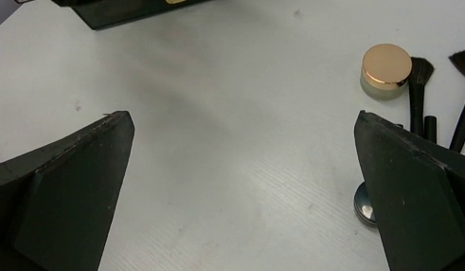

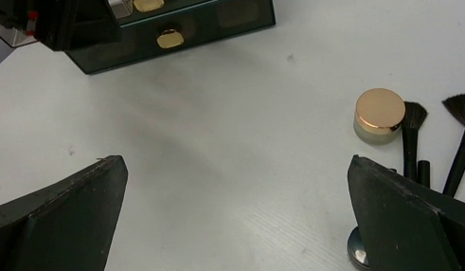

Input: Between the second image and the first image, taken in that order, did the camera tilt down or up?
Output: down
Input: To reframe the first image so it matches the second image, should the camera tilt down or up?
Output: up
